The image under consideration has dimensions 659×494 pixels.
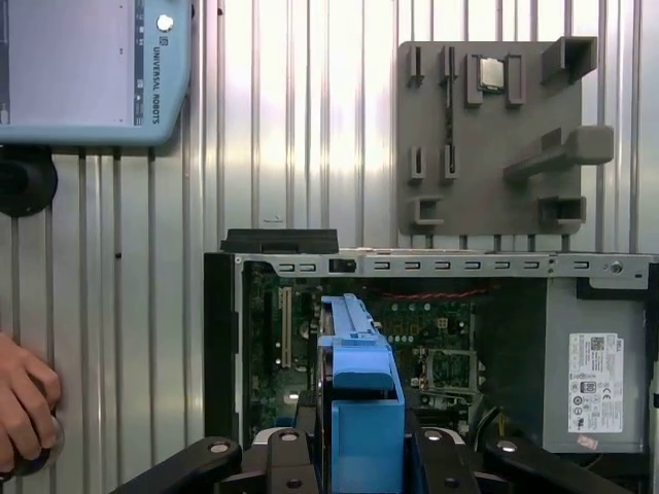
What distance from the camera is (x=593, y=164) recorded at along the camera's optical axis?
33.2 centimetres

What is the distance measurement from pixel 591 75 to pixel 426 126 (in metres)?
0.203

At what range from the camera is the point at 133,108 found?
0.433 meters

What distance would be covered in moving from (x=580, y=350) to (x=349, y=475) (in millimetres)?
272

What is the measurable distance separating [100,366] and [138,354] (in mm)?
47

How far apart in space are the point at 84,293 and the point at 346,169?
33.6 cm

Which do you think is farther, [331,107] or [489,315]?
[331,107]

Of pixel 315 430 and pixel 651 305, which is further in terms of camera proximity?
pixel 651 305

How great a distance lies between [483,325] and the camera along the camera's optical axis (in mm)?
438

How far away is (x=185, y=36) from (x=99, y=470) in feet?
1.641

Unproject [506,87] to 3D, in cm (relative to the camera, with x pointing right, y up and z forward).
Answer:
(20.0, 18.6, 45.4)

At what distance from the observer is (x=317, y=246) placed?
0.309m

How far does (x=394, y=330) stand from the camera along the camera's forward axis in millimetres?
448

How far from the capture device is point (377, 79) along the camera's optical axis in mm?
466

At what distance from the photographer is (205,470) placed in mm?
98

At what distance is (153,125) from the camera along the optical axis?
1.406ft

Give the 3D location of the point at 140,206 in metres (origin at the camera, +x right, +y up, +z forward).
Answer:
(-0.216, 0.054, 0.468)

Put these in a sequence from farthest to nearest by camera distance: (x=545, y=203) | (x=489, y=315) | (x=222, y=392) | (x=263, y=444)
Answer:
(x=545, y=203) → (x=489, y=315) → (x=222, y=392) → (x=263, y=444)

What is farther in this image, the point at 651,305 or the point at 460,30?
the point at 460,30

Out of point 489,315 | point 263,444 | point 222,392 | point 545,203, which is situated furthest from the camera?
point 545,203

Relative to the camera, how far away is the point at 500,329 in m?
0.394

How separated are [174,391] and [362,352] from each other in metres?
0.412

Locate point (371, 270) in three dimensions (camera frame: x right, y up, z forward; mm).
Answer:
(31, -12, 295)
